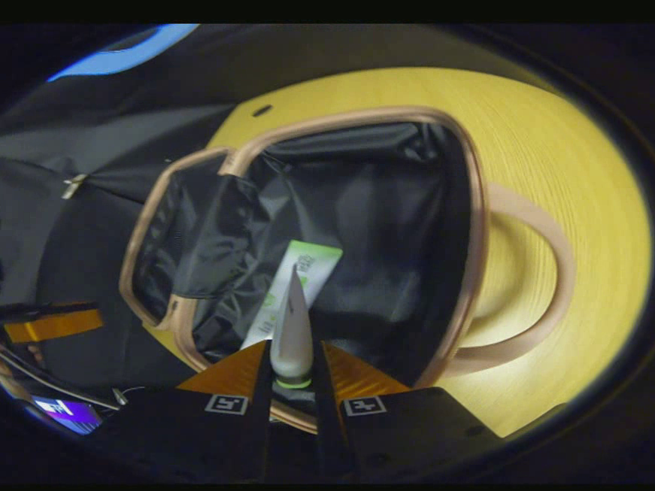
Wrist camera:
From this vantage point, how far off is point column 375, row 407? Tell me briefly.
Somewhere near 6.1 centimetres.
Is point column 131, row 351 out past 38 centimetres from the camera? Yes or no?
Yes
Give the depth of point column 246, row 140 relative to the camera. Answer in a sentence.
That's 43.6 centimetres.
